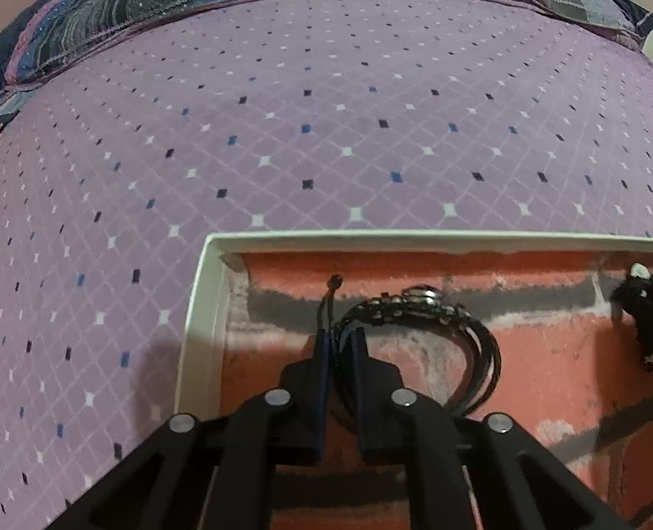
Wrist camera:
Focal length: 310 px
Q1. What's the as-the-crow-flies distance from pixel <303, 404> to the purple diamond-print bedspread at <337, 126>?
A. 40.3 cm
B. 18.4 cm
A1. B

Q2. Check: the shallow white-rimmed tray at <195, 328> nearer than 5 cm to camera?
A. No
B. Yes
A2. A

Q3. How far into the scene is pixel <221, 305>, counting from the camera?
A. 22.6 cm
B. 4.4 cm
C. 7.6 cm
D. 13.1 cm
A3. D

